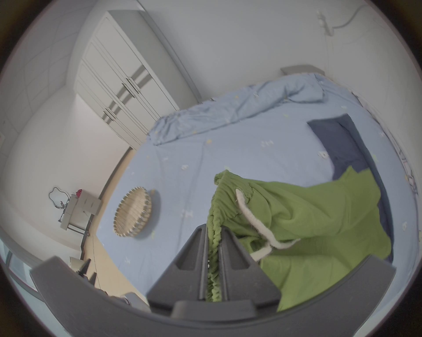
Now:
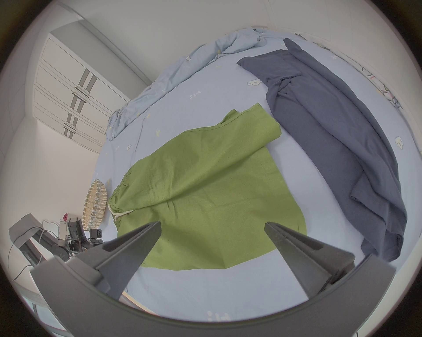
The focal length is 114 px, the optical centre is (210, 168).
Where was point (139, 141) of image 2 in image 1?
[200, 168]
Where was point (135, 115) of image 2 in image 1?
[190, 132]
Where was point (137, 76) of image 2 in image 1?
[188, 86]
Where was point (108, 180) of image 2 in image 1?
[152, 190]
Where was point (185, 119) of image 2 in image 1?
[260, 170]
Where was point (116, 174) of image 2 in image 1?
[166, 190]
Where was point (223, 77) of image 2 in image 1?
[294, 133]
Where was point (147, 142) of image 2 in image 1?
[212, 175]
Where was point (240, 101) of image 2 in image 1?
[311, 172]
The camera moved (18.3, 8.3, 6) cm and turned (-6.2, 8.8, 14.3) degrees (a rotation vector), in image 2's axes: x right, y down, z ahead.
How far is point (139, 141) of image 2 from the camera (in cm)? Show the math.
Same point in image 1: (200, 168)
Lens distortion: too large to triangulate
Depth by eye ≈ 44.4 cm
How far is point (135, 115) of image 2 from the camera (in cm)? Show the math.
Same point in image 1: (190, 132)
Lens distortion: too large to triangulate
Depth by eye ≈ 62.8 cm
